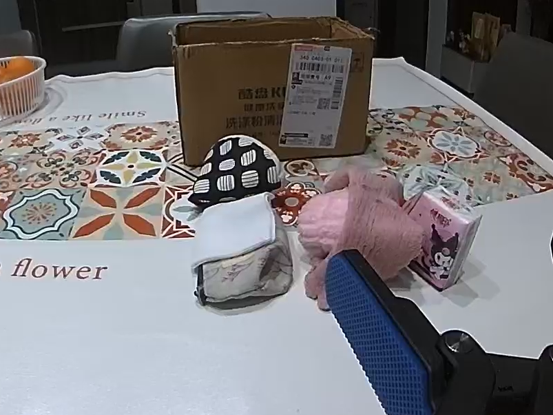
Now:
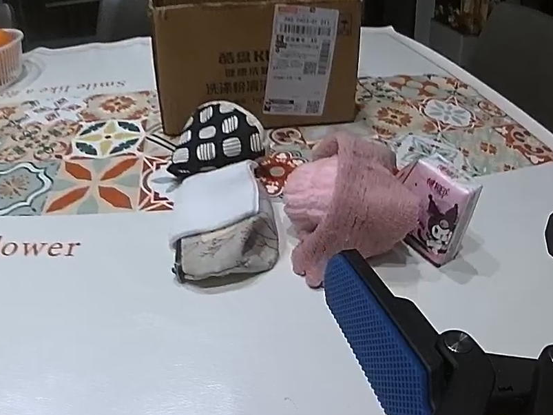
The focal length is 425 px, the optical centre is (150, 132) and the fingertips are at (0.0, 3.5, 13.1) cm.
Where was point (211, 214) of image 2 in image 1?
[230, 242]
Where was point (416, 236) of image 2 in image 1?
[420, 262]
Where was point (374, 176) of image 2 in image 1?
[382, 209]
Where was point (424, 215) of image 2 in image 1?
[427, 243]
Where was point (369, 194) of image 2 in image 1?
[377, 225]
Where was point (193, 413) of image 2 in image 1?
out of view
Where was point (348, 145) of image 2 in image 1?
[359, 179]
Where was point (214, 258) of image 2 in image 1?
[233, 282]
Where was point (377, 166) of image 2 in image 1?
[385, 199]
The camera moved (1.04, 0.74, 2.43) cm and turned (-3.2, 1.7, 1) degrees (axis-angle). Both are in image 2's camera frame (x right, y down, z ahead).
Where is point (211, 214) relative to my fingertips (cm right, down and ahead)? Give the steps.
Same point in image 1: (230, 242)
Lens distortion: small
With the camera's turn undone = (230, 242) rotated by (3.2, -1.7, -1) degrees = (218, 215)
Shift in x = 218 - 211 = 7 px, too small to triangulate
Estimated depth ≈ 31.5 cm
Right of the camera = (x - centre x) × depth / focal length = (211 - 150) × 31.5 / 425 = 4.5 cm
Down from the camera = (y - centre y) × depth / focal length = (214 - 132) × 31.5 / 425 = 6.1 cm
Offset = (right, down, depth) - fingertips = (4.5, 6.1, 31.5) - (0.0, 3.5, 13.1) = (4.5, 2.6, 18.4) cm
Between the fingers? no
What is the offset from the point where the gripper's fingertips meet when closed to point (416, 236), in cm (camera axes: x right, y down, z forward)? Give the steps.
Same point in image 1: (420, 262)
Lens distortion: too large to triangulate
Estimated depth ≈ 27.3 cm
Right of the camera ≈ 20.4 cm
Down from the camera ≈ 7.9 cm
Offset = (right, down, depth) - fingertips = (20.4, 7.9, 27.3) - (0.0, 3.5, 13.1) = (20.4, 4.4, 14.2) cm
Between the fingers? no
